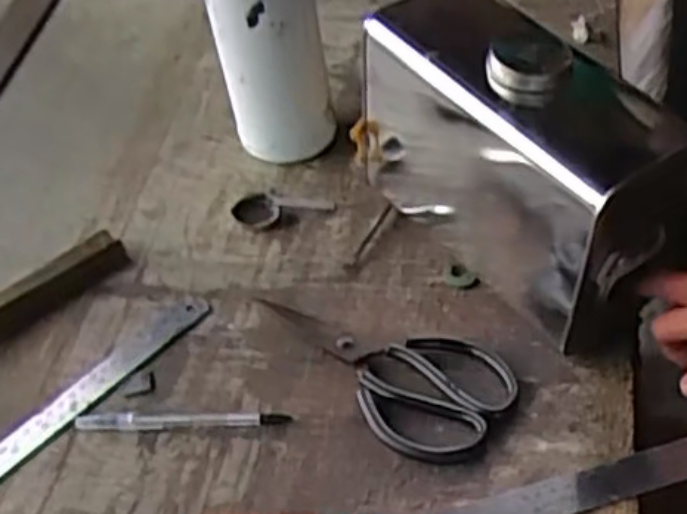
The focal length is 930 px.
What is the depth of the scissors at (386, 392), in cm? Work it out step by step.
Edges: (261, 305), (499, 357)
Physical span parallel to the image plane ≈ 17.4 cm
Span in the image = √((499 − 261)² + (357 − 305)²) = 244 px
Depth = focal length × physical span ÷ span in the image = 930 × 17.4 ÷ 244 = 66.3 cm
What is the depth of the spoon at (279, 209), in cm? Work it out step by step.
Edges: (230, 209), (336, 209)
Physical span parallel to the image plane ≈ 8.8 cm
Span in the image = 336 − 230 = 106 px
Depth = focal length × physical span ÷ span in the image = 930 × 8.8 ÷ 106 = 77.2 cm
